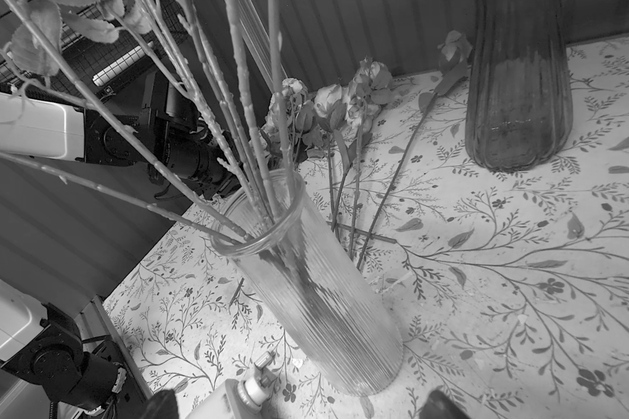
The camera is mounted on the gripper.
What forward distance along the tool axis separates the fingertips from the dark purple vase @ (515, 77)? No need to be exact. Roughly 25cm.
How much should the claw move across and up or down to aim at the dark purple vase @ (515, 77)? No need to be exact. Right 21cm; up 9cm.
